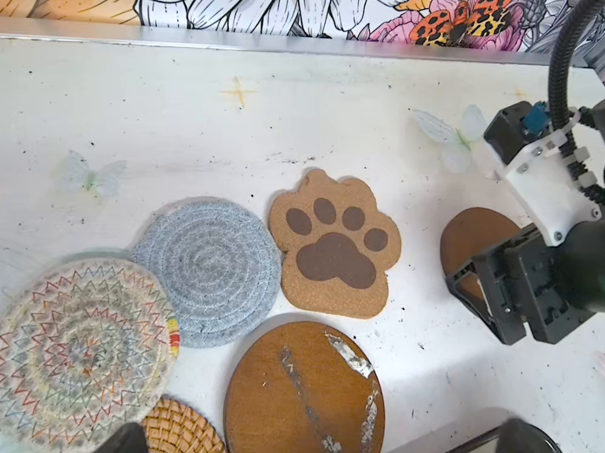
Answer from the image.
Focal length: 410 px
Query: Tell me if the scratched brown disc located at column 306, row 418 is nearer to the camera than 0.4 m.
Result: yes
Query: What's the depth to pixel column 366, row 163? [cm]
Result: About 39.7 cm from the camera.
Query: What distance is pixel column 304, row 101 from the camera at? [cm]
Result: 40.7 cm from the camera.
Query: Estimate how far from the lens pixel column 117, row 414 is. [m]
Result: 0.244 m from the camera.
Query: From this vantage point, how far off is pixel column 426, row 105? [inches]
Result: It's roughly 18.1 in from the lens.
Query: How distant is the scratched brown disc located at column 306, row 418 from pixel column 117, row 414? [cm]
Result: Estimated: 11.4 cm.
